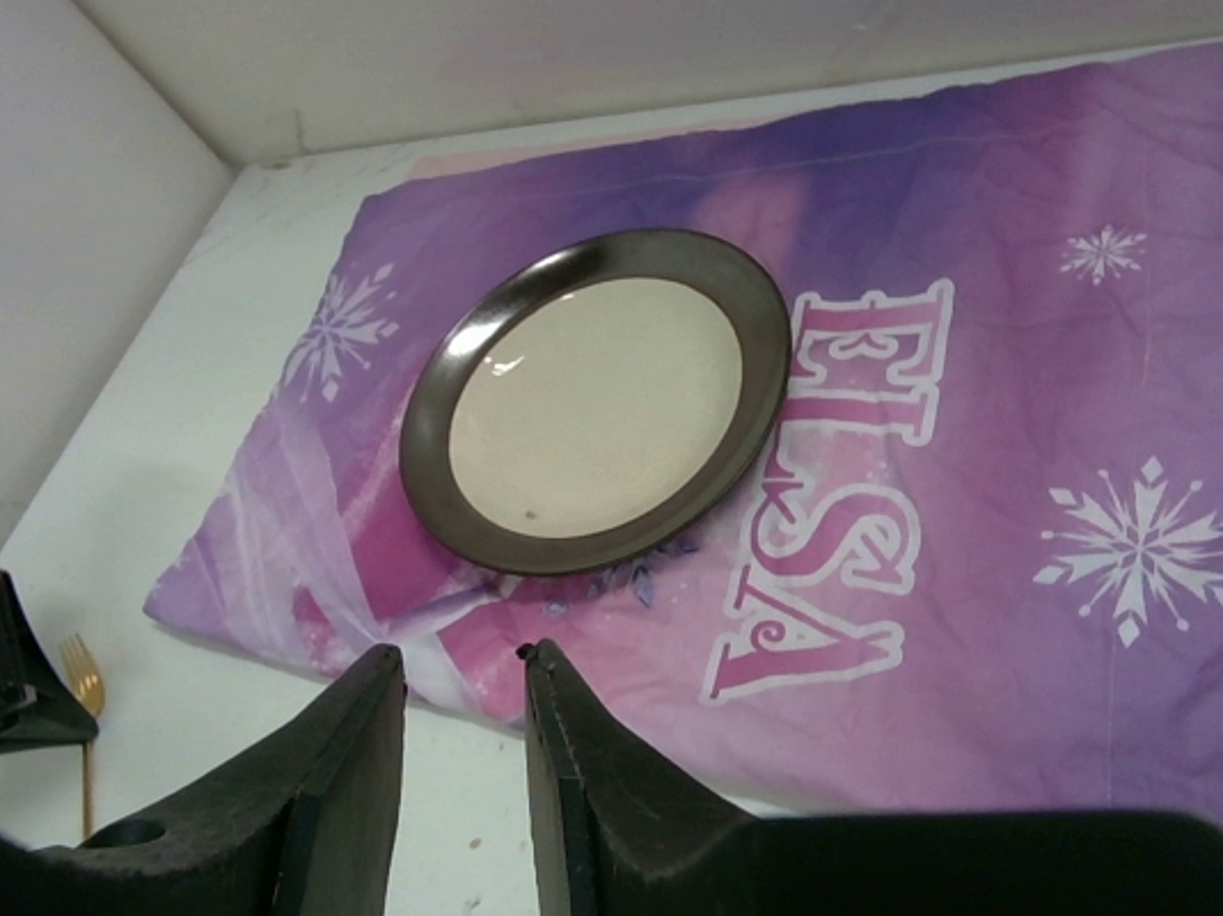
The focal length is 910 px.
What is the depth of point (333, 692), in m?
0.120
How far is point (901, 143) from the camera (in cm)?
48.8
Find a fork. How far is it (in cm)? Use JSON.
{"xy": [85, 681], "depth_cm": 60.3}
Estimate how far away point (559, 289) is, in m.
0.539
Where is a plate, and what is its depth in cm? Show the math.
Location: (594, 406)
Edge pixels: (423, 520), (775, 285)
Span in the image = √((775 - 423)² + (520 - 285)²) = 423 px
True span ≈ 21.7 cm
Distance = focal length · true span / span in the image = 910 · 21.7 / 423 = 46.7 cm
